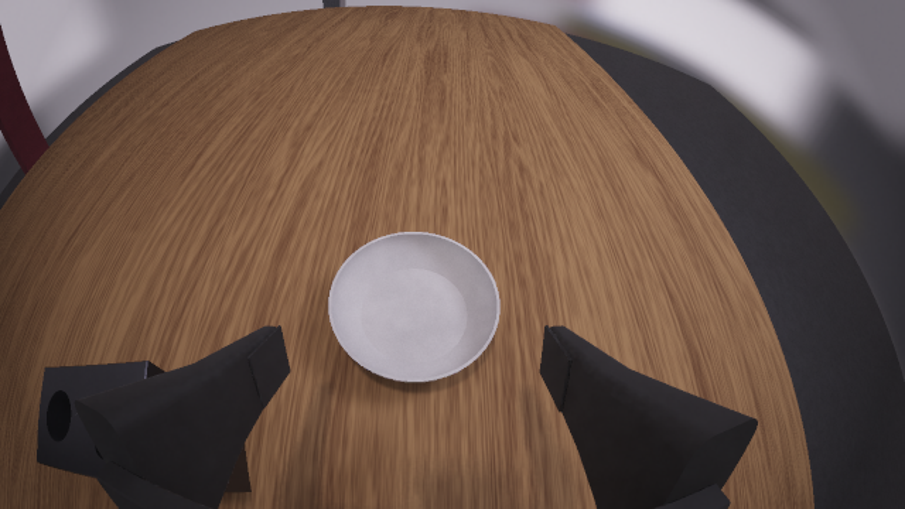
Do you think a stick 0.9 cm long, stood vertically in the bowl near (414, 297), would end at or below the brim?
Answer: yes
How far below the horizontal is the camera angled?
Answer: ~52 deg
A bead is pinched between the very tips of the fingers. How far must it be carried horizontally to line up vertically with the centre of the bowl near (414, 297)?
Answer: ~4.5 cm
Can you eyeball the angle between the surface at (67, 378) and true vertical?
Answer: ~90 deg
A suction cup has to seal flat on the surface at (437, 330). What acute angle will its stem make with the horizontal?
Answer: ~90 deg
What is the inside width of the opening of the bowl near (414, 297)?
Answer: ~8.2 cm
